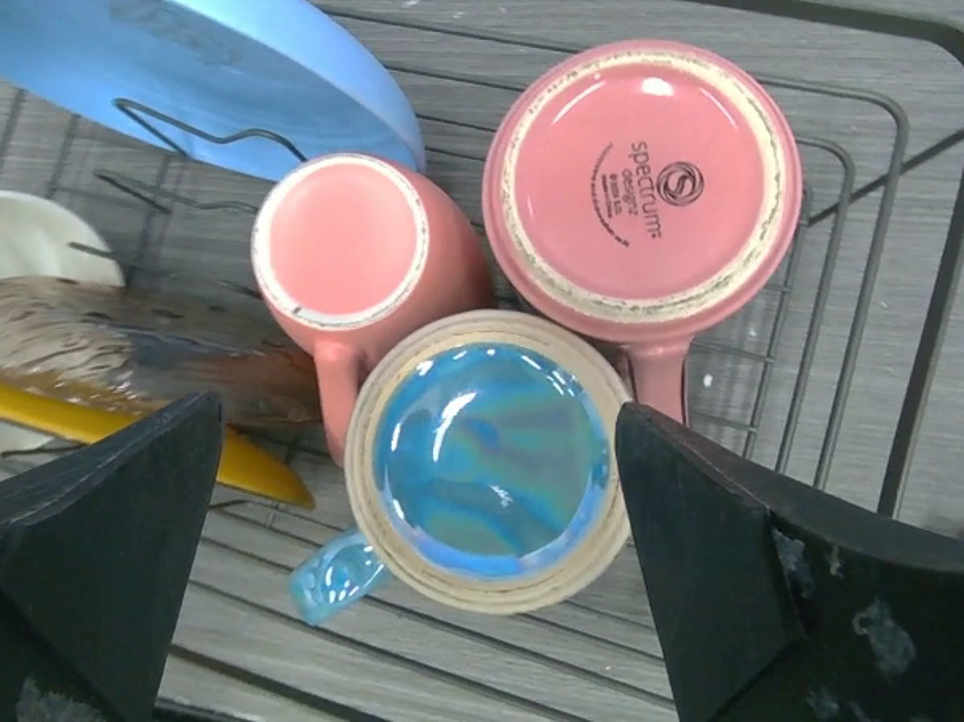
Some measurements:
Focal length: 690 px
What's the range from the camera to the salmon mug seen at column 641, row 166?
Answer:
~193mm.
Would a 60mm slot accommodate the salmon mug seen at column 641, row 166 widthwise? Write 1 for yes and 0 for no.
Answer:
0
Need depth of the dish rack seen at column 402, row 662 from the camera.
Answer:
~322mm.
